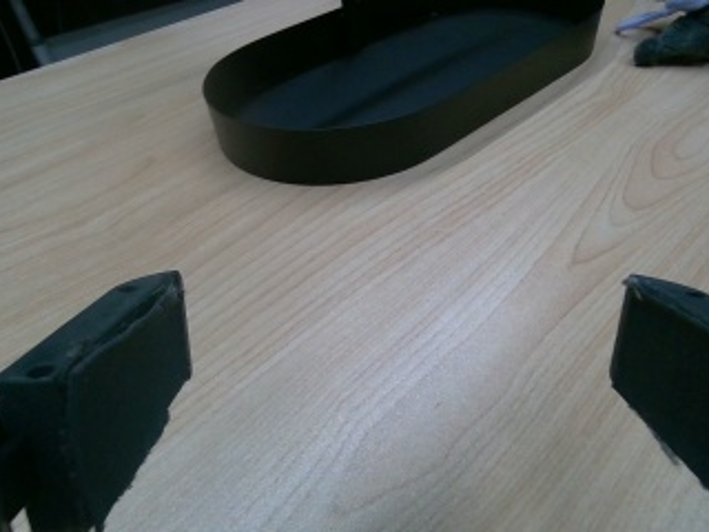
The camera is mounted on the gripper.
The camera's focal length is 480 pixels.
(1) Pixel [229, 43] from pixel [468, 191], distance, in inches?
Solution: around 11.7 in
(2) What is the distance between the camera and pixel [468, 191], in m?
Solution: around 0.228 m
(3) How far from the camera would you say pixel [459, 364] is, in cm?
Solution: around 16.0 cm
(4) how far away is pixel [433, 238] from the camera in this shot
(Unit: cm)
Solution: around 20.7 cm
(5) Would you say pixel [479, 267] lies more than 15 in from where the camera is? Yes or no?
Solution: no
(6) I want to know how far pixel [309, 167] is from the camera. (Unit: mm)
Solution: around 236 mm
